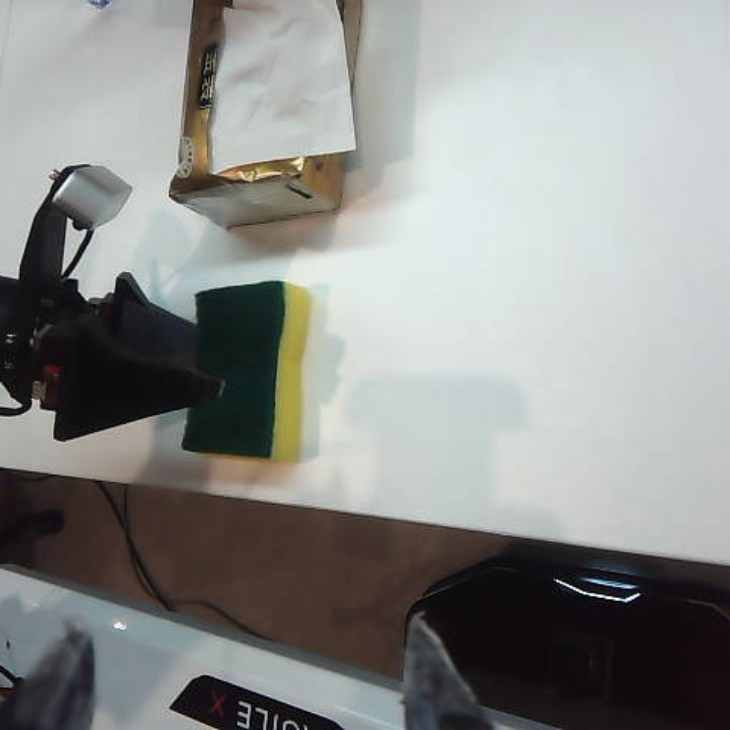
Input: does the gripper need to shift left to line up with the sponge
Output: yep
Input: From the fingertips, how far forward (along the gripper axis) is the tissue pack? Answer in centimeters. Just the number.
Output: 31.6
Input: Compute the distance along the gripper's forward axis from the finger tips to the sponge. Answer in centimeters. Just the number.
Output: 29.4
